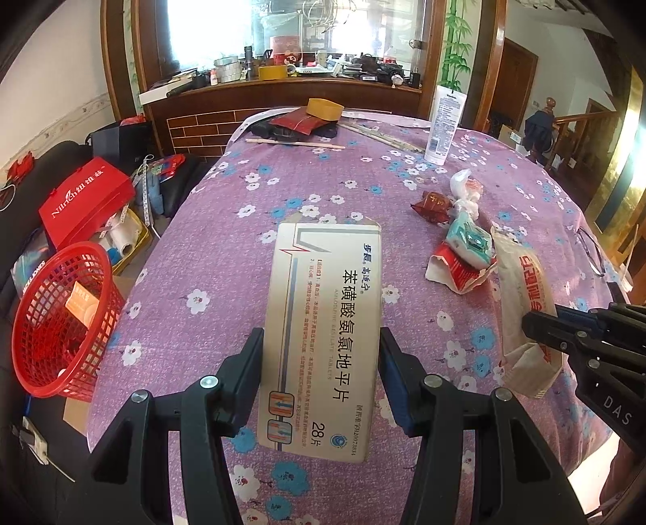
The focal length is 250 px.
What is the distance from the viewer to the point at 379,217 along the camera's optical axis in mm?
299

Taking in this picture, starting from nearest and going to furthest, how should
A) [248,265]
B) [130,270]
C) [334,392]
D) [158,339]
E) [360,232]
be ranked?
[334,392] → [360,232] → [158,339] → [248,265] → [130,270]

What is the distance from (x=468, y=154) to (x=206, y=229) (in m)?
0.606

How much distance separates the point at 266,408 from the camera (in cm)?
9.6

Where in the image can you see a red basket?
[61, 319]

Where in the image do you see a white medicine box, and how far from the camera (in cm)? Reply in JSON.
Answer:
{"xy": [323, 343], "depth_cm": 10.1}

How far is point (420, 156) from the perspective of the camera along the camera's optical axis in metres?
0.438

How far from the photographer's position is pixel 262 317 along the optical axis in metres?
0.206

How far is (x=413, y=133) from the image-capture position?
529 millimetres

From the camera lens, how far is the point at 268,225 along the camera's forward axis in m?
0.282

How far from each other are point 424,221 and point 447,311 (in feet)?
0.442

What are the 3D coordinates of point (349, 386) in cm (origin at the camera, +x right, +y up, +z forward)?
(1.1, -4.8, 9.4)

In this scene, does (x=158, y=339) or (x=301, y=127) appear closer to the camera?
(x=158, y=339)

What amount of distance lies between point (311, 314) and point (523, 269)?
5.26 inches

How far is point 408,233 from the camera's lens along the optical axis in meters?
0.283

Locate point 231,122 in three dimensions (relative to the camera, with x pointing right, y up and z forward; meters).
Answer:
(-0.355, 0.582, 0.815)

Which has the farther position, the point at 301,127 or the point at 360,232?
the point at 301,127

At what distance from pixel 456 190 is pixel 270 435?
366mm

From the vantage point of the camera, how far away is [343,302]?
10.5 cm
